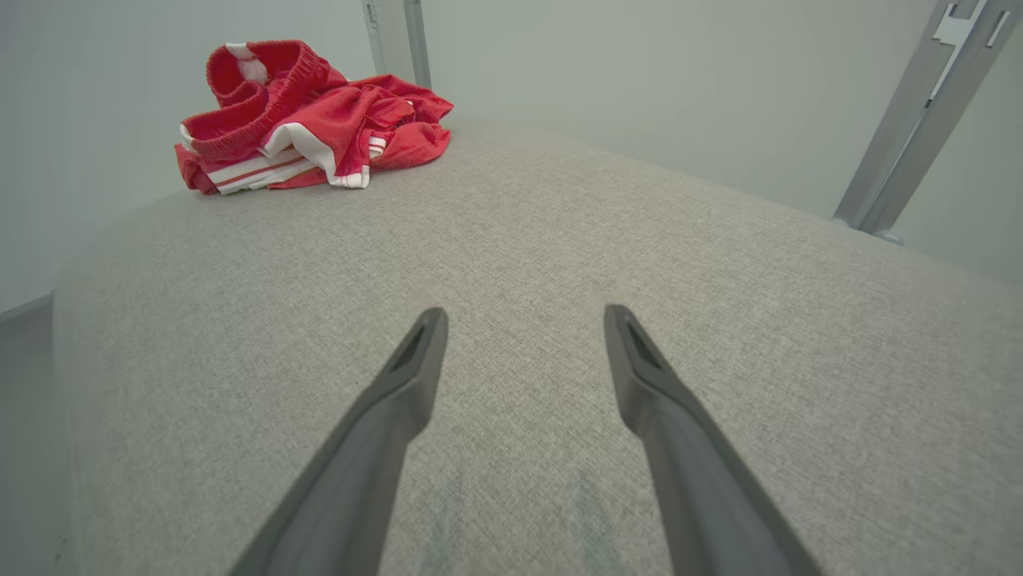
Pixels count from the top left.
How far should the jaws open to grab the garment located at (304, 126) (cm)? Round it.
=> 12 centimetres
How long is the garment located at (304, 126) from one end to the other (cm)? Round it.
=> 25 centimetres
